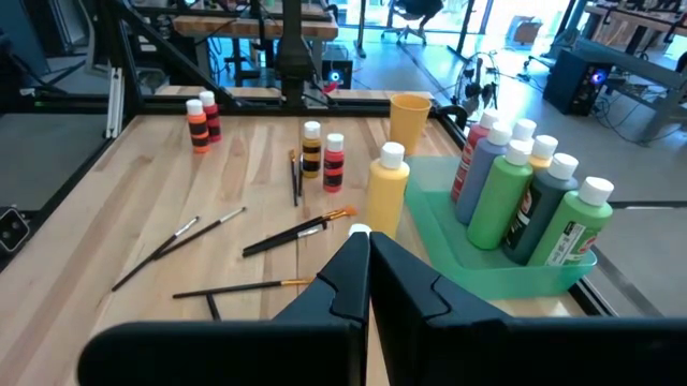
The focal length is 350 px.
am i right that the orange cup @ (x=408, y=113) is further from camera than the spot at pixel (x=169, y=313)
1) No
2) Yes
2)

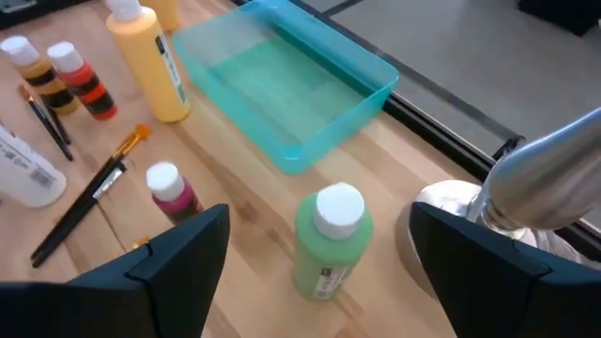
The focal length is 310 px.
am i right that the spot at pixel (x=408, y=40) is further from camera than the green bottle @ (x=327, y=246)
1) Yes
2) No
1)

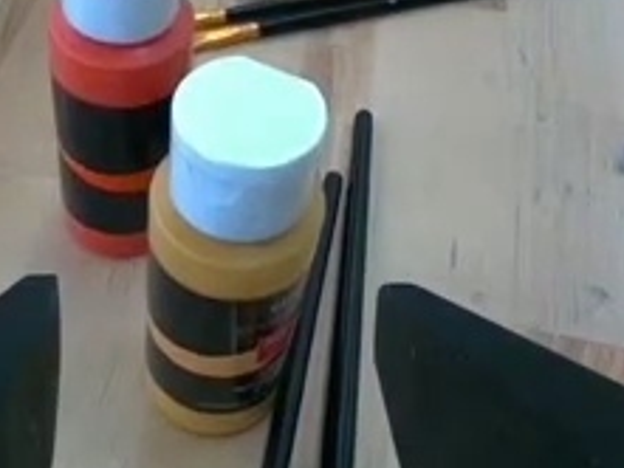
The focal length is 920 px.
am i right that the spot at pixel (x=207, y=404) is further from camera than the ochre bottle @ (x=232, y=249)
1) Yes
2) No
1)

